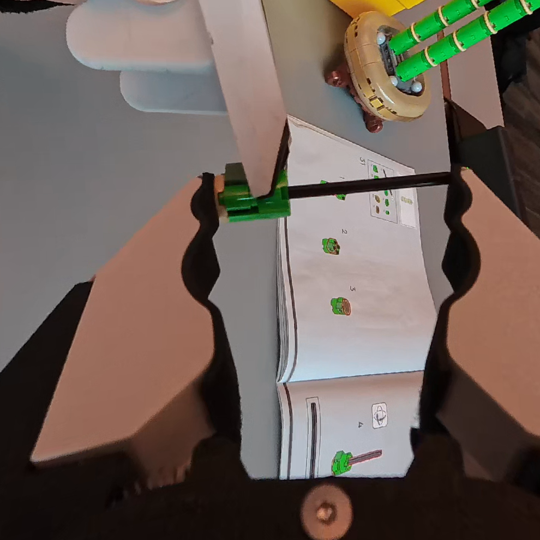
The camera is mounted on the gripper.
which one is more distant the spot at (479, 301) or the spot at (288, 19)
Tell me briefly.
The spot at (288, 19) is further away.

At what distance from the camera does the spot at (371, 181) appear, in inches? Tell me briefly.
It's 5.4 in away.

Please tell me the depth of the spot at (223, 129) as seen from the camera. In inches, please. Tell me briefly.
Around 11.5 in.

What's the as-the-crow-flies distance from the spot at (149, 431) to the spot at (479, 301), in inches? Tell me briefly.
approx 2.3 in

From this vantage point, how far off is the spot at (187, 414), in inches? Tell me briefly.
That's 2.9 in.

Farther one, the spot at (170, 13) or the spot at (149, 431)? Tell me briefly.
That's the spot at (170, 13).

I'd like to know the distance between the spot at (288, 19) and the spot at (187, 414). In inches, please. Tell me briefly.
The distance is about 14.3 in.

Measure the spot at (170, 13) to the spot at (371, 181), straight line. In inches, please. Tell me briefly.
They're about 3.1 in apart.

